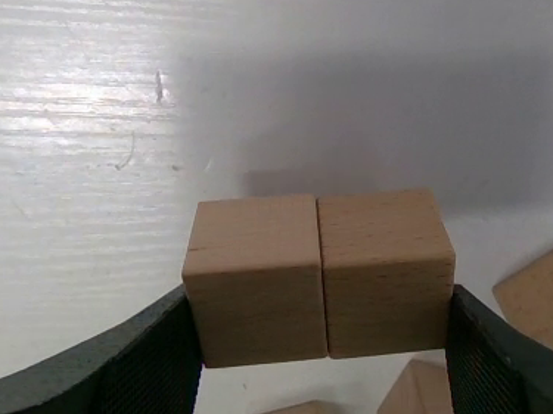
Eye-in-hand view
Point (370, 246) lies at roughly 5.0 inches from the camera.
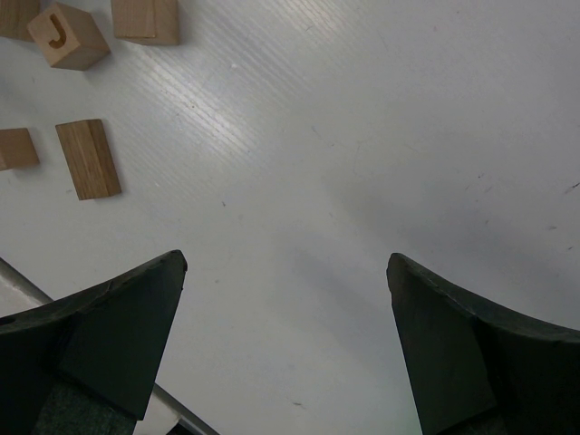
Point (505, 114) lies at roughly 8.8 inches from the camera.
